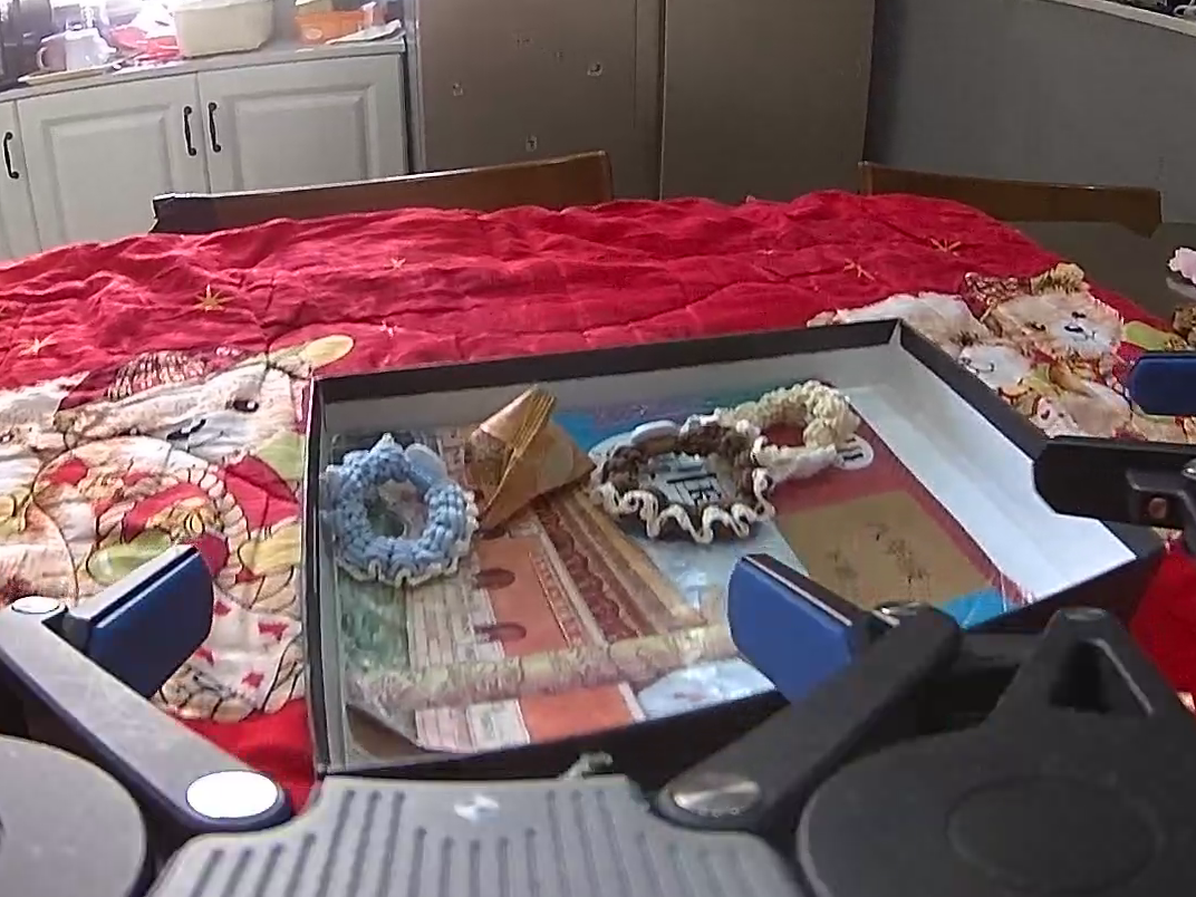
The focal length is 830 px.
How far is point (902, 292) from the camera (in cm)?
53.4
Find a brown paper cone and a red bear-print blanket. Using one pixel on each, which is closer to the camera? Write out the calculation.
Brown paper cone: pixel (528, 462), depth: about 32.6 cm
Red bear-print blanket: pixel (545, 283), depth: about 55.8 cm
Depths: 32.6 < 55.8
Closer: brown paper cone
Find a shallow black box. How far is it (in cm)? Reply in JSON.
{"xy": [980, 417], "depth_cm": 35.6}
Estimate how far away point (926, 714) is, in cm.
7.8
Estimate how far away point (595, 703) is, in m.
0.250
